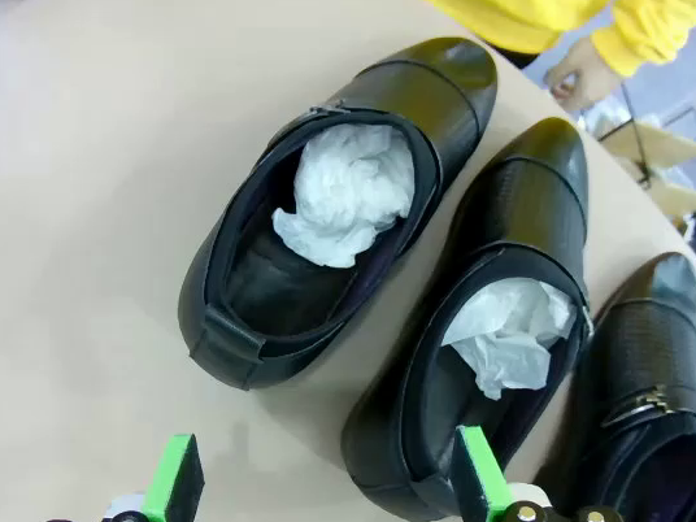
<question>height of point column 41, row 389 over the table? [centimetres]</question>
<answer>0.0 centimeters</answer>
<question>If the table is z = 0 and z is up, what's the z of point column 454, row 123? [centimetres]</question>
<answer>5.7 centimeters</answer>
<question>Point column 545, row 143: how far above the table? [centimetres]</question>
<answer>3.6 centimeters</answer>
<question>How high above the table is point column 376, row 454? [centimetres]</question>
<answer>6.4 centimeters</answer>
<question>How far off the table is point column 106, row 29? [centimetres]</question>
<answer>0.0 centimeters</answer>
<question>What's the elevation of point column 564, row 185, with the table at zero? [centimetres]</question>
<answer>4.8 centimeters</answer>
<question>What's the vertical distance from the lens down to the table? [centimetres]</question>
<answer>25.6 centimeters</answer>
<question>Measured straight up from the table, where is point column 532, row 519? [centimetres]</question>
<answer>17.2 centimeters</answer>
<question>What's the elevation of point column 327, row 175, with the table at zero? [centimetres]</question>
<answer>7.0 centimeters</answer>
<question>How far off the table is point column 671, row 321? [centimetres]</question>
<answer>4.2 centimeters</answer>
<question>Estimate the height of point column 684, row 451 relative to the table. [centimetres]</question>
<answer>7.4 centimeters</answer>
